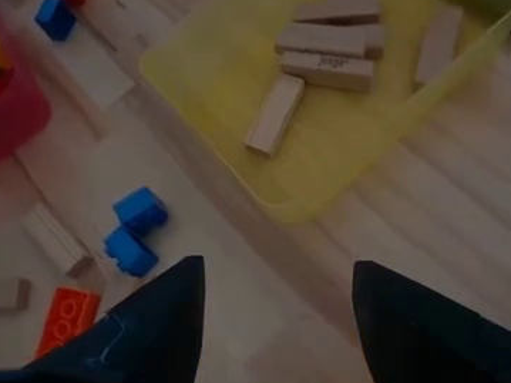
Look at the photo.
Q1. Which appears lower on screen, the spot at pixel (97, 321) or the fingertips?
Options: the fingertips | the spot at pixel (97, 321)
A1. the spot at pixel (97, 321)

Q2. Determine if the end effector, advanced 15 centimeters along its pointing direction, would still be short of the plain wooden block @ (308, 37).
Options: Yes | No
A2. Yes

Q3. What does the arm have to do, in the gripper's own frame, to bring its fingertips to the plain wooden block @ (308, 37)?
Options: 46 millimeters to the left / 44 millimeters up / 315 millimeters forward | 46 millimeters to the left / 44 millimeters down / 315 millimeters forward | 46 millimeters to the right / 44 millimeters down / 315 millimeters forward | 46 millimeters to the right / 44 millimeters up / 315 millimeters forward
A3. 46 millimeters to the right / 44 millimeters up / 315 millimeters forward

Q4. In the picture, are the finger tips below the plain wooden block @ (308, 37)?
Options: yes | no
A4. yes

